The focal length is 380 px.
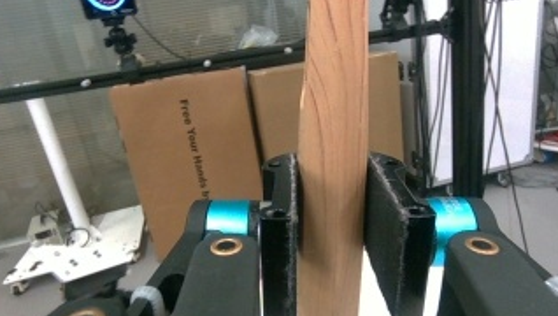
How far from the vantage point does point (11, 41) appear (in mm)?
2247

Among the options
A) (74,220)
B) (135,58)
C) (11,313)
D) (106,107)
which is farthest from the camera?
(106,107)

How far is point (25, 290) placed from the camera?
1.966m

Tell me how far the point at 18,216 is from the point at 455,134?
261.8 centimetres

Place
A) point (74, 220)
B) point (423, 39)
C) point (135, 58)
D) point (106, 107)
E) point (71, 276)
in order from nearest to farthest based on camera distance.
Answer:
point (71, 276) → point (135, 58) → point (423, 39) → point (74, 220) → point (106, 107)

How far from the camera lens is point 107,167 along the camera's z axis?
103.51 inches

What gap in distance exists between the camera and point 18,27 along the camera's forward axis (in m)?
2.241

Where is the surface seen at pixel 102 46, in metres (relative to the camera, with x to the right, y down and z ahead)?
(-1.077, -0.681, 2.383)

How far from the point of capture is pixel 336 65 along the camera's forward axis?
93 millimetres

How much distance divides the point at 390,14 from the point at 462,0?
229 millimetres

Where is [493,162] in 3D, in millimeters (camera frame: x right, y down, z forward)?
(1258, 26, 2181)

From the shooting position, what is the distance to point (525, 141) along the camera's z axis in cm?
229.7

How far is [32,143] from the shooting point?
2405 mm

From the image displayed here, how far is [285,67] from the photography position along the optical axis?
1923 mm

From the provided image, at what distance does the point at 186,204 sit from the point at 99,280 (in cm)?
166.8

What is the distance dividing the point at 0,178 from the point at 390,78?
240.9 cm

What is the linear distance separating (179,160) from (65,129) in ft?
3.544

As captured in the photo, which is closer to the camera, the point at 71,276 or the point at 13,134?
the point at 71,276

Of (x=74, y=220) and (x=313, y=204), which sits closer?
(x=313, y=204)

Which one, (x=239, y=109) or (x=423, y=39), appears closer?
(x=423, y=39)

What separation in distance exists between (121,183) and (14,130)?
2.276 feet

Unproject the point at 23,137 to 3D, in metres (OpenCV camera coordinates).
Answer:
(-1.568, -0.123, 2.386)

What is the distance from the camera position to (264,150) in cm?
194.7
